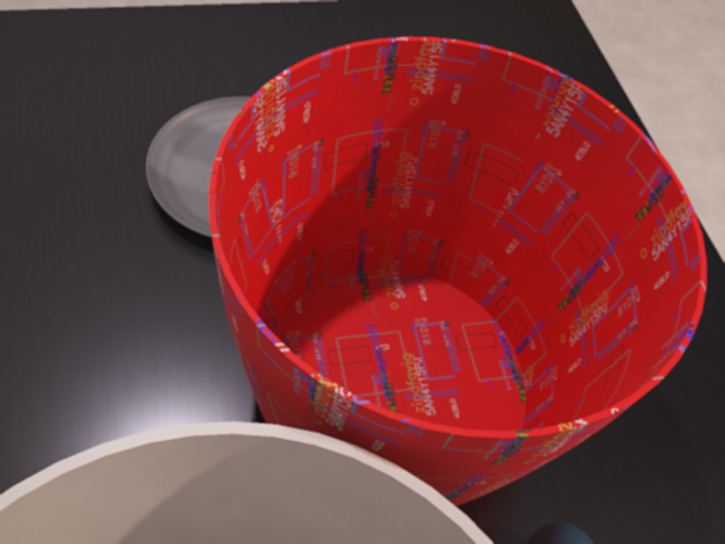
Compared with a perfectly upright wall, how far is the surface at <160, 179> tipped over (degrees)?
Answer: 60 deg.
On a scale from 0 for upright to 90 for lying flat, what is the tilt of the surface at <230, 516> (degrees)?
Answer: 6 deg.
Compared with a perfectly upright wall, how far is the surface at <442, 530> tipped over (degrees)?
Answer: 2 deg.
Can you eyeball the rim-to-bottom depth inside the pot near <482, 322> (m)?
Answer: 0.18m.
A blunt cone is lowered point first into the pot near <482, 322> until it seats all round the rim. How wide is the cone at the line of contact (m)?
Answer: 0.22m.
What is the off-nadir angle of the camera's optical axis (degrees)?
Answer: 35 deg.
